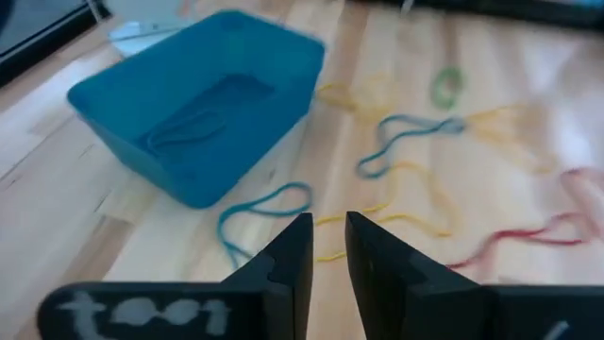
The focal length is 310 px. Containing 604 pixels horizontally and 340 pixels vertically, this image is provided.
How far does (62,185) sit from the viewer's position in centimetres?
24.9

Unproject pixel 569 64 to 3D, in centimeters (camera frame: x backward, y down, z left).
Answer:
(-41.2, -14.8, -36.1)

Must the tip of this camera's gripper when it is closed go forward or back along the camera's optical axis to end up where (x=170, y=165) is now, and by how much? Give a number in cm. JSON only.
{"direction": "forward", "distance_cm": 8.6}

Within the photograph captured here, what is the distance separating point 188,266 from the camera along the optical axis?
0.698ft

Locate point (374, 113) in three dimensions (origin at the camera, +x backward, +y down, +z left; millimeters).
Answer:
(-325, -63, -75)

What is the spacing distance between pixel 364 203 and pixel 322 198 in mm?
35

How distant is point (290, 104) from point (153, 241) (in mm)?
157

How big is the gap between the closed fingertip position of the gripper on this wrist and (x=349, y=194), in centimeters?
15.2

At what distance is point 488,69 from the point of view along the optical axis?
0.393 meters

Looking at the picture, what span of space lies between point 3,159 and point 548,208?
1.552 feet

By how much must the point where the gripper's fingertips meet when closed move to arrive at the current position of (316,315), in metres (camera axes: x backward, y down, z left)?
(-0.087, 0.073, 0.002)

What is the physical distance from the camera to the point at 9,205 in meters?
0.236

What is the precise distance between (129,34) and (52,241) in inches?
10.65

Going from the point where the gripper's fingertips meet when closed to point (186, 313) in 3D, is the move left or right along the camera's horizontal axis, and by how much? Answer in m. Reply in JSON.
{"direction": "left", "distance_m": 0.024}

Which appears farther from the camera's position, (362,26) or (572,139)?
(362,26)

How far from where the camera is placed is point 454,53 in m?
0.415

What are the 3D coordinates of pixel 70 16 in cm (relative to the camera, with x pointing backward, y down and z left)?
(-39.2, -20.3, 30.3)

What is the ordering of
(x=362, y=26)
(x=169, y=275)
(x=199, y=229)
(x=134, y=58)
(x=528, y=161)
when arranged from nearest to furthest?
(x=169, y=275) → (x=199, y=229) → (x=134, y=58) → (x=528, y=161) → (x=362, y=26)

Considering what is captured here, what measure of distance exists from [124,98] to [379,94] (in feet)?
0.851

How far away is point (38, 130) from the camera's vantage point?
28.7 cm

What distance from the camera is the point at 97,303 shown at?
0.035m

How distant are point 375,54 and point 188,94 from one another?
0.793 feet

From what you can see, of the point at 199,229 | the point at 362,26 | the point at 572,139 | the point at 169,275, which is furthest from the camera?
the point at 362,26

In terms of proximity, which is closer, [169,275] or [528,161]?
[169,275]

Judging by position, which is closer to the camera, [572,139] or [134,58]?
[134,58]

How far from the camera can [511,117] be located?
333 mm

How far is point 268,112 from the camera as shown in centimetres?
24.9
